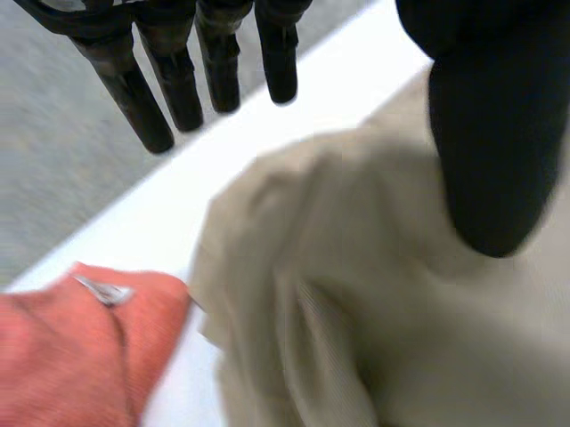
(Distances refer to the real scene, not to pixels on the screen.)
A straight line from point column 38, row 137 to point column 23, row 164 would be 42 millimeters long.
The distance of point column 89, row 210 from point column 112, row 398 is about 394 millimeters.
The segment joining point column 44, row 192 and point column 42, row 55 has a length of 184 millimeters.
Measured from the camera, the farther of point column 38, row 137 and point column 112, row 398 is point column 38, row 137.
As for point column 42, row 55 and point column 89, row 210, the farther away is point column 89, row 210.
